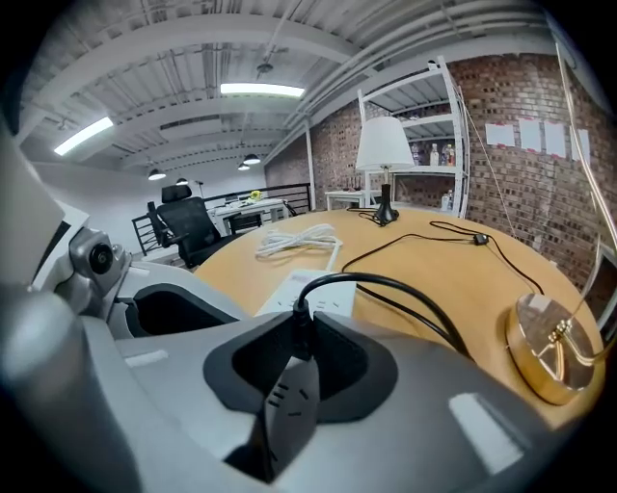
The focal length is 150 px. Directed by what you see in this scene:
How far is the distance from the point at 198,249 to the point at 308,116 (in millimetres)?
3267

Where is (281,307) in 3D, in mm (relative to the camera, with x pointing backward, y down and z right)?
(-133, 64, -26)

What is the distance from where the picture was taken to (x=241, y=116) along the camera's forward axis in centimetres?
240.9

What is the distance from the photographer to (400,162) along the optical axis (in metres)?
0.357

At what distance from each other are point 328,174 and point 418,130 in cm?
189.1

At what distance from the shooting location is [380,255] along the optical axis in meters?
0.269

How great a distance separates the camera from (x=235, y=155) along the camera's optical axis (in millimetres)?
4179

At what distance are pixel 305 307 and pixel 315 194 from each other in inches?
132.42

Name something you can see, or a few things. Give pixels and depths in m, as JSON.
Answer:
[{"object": "black plug", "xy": [303, 333], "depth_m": 0.098}]

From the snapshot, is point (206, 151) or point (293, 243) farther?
point (206, 151)

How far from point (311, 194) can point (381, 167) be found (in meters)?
2.916

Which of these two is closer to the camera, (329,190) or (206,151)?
(329,190)

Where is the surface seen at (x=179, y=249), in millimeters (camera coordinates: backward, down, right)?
(-906, 59, -1002)

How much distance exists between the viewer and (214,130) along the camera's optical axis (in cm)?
238.5

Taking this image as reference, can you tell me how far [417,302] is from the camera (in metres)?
0.147

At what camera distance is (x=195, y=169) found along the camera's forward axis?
3.774 metres

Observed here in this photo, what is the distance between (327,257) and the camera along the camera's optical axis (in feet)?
0.925
